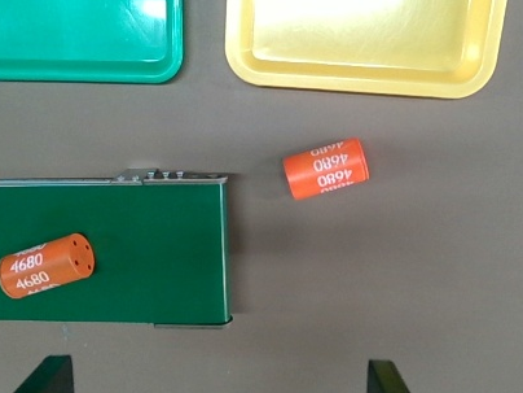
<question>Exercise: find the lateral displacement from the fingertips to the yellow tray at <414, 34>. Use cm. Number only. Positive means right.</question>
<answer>+17.4</answer>
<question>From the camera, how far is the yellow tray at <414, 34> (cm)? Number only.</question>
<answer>51.0</answer>
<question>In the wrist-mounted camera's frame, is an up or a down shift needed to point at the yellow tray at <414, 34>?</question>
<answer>up</answer>
